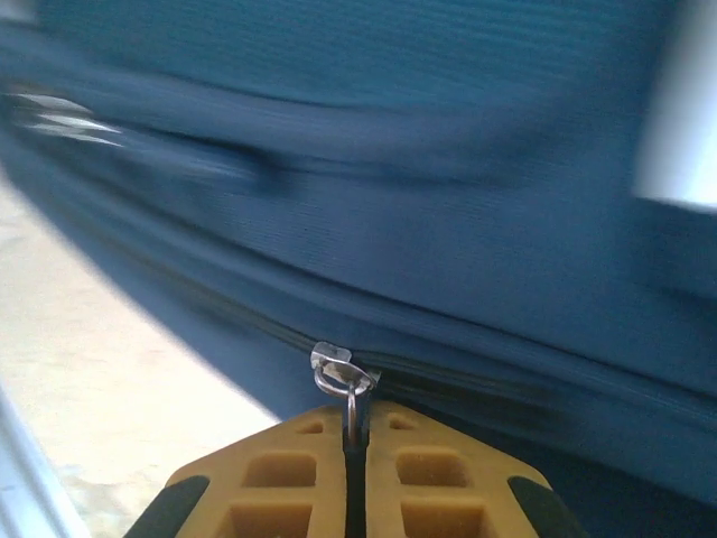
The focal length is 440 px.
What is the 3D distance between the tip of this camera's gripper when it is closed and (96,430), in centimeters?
17.1

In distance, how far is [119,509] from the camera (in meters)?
0.20

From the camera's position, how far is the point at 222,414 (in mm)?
181

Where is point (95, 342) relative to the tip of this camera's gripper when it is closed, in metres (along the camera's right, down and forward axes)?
(-0.124, 0.002, 0.114)

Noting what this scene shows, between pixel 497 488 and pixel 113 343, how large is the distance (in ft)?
0.64

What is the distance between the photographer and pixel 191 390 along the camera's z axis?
7.35 inches

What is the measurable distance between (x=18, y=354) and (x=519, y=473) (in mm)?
257

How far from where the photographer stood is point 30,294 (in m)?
0.23

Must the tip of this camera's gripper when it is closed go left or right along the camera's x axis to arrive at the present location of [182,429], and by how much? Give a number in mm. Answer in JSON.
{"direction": "left", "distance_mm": 75}

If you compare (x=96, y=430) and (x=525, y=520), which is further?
(x=96, y=430)

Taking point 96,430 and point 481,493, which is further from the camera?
point 96,430

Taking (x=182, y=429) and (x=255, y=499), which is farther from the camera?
(x=182, y=429)

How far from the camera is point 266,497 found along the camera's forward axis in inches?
2.32

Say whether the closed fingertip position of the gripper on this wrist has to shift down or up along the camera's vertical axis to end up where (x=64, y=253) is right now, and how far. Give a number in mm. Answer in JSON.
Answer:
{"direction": "up", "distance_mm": 40}

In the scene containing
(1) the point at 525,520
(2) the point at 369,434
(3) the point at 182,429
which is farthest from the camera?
(3) the point at 182,429

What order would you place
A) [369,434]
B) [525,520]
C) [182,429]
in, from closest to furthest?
[525,520] → [369,434] → [182,429]

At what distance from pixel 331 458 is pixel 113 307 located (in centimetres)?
17.4

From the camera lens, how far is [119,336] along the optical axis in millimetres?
202

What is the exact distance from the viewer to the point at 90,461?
20.6 cm

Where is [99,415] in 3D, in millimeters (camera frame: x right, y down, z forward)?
(-121, 70, 205)

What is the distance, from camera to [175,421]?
0.620 ft

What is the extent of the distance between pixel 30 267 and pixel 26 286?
10 millimetres

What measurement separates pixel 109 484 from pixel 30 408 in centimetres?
6.2

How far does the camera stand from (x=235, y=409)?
0.18m

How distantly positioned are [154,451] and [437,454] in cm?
16.7

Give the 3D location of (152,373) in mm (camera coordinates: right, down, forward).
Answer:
(-90, 48, 195)

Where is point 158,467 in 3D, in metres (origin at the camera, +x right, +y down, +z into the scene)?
(-0.086, 0.088, 0.192)
